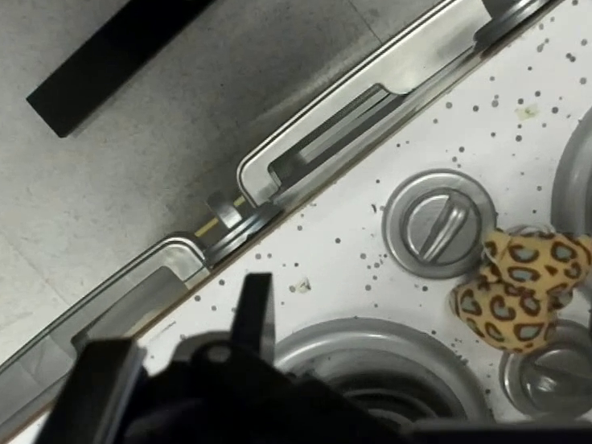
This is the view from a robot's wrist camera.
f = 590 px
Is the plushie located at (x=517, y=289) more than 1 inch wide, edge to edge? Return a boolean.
true
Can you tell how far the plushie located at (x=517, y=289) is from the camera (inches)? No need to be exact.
10 inches
